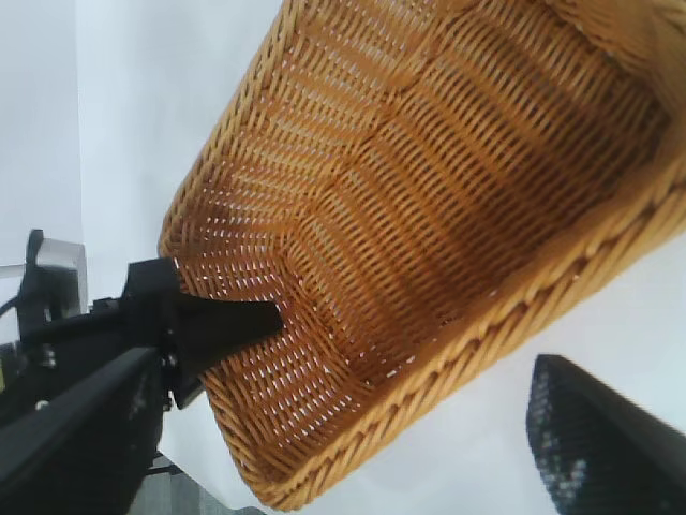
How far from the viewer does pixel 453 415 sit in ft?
0.998

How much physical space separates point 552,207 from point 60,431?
0.229m

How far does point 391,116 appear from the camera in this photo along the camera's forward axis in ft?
1.053

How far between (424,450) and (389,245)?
120 millimetres

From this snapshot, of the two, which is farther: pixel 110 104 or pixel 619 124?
pixel 110 104

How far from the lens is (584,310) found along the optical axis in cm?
25.3

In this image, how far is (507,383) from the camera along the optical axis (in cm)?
28.1

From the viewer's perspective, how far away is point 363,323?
1.118 ft

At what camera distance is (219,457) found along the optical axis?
493 mm

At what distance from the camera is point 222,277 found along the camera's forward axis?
1.141 ft

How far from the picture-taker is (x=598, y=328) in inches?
9.80

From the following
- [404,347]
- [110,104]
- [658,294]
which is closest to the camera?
[658,294]

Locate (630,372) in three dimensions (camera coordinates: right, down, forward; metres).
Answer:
(0.123, 0.055, 0.240)

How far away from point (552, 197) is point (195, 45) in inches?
13.69

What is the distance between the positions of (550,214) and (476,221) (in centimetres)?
3.9

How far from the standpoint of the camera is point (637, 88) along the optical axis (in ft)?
0.762

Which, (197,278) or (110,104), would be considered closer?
(197,278)

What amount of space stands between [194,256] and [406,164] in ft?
0.467

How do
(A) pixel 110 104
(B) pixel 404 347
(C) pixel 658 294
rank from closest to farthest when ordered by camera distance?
(C) pixel 658 294, (B) pixel 404 347, (A) pixel 110 104

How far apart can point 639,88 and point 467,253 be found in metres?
0.108

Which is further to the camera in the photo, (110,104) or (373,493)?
(110,104)

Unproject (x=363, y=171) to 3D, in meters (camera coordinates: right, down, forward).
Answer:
(0.011, -0.046, 0.338)

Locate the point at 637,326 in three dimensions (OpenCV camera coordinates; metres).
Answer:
(0.125, 0.035, 0.238)
